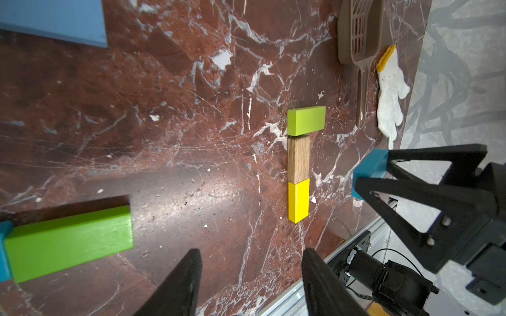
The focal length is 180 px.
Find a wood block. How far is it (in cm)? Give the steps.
Location: (297, 165)
Opposite edges: (298, 136), (298, 182)
Size in the image = 182 − 136 = 46 px
Actual size ≈ 6.1 cm
Distance = focal length × actual size ÷ size in the image = 180 × 6.1 ÷ 46 = 23.9 cm
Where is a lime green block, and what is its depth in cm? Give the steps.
Location: (46, 247)
Opposite edges: (64, 217), (77, 265)
Size in the image = √((77 − 64)² + (265 − 217)²) = 50 px
Actual size ≈ 3.2 cm
Distance = focal length × actual size ÷ size in the image = 180 × 3.2 ÷ 50 = 11.5 cm
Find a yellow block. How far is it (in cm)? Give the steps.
Location: (297, 190)
Opposite edges: (298, 182), (298, 221)
Size in the image = 221 − 182 = 39 px
Actual size ≈ 5.8 cm
Distance = focal length × actual size ÷ size in the image = 180 × 5.8 ÷ 39 = 26.8 cm
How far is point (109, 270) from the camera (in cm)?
14.7
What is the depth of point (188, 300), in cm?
7.9
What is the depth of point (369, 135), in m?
0.381
